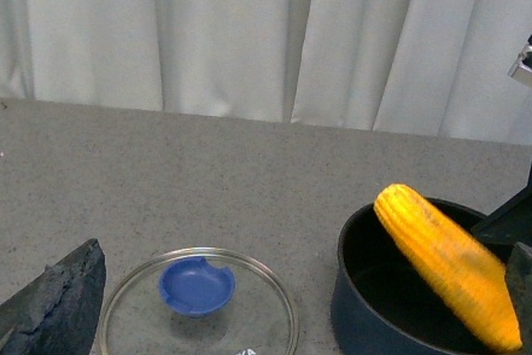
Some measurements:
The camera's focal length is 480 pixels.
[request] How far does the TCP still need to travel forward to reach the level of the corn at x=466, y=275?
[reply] Approximately 7 in.
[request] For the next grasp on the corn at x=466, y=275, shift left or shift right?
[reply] Confirmed: right.
